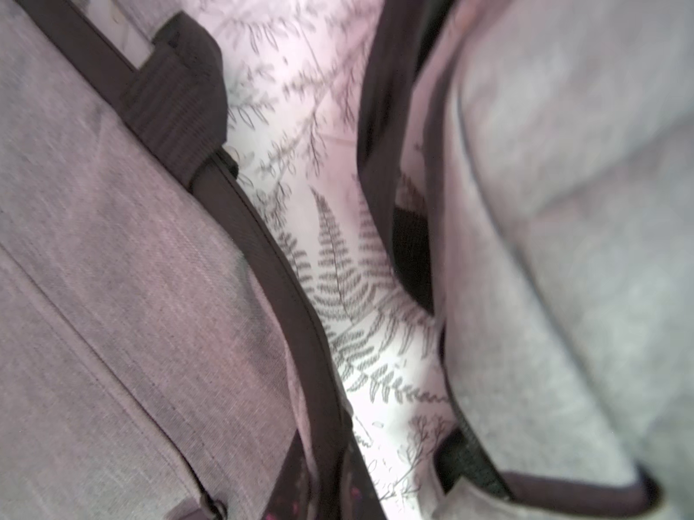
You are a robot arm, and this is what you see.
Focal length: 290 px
- Give me the depth of the surface at (406, 503). Answer in mm. Answer in JSON.
- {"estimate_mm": 132}
- Please tell me the depth of the surface at (130, 284) as seen from the camera. Answer in mm. Answer in JSON.
- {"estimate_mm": 115}
- How far into the scene is the surface at (394, 284), counting from the camera (mm)? Answer in JSON.
- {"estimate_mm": 119}
- What is the depth value of the surface at (376, 413) (mm)? Answer in JSON.
- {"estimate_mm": 129}
